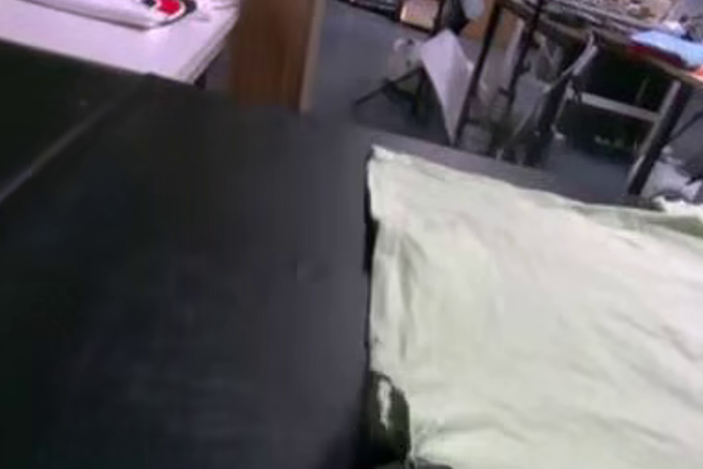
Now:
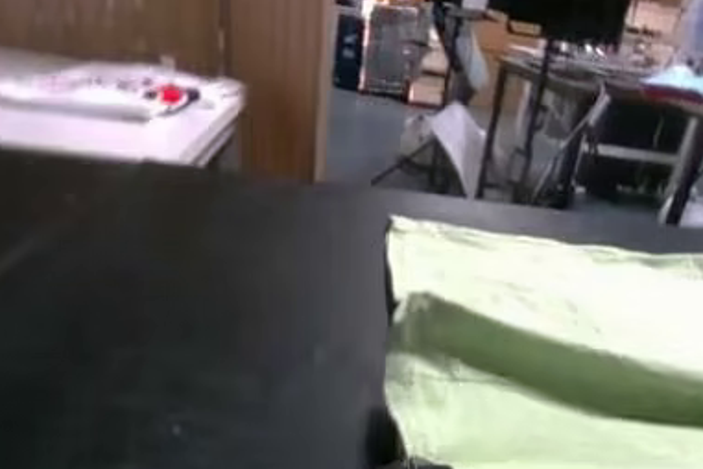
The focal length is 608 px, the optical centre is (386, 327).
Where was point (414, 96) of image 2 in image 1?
[406, 17]
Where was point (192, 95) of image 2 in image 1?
[189, 5]
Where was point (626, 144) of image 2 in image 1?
[610, 96]
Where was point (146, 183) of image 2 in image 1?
[151, 97]
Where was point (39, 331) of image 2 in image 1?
[72, 227]
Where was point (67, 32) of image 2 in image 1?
out of view
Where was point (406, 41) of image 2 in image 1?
out of view
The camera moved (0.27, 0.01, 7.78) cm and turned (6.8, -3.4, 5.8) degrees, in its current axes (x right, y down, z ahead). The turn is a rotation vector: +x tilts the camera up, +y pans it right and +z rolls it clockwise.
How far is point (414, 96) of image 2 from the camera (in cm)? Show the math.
Match in image 1: (406, 17)
Lens distortion: small
Without the rotation = (406, 17) rotated by (-6.8, 3.4, -5.8) degrees = (414, 100)
Parallax in y = 100 − 96 = 4 px, too small to triangulate
Depth ≈ 576.5 cm
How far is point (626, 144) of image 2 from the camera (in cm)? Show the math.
Match in image 1: (610, 96)
Lens distortion: small
Without the rotation = (610, 96) rotated by (-6.8, 3.4, -5.8) degrees = (621, 149)
Parallax in x = 621 − 626 = -5 px, too small to triangulate
Depth ≈ 379.7 cm
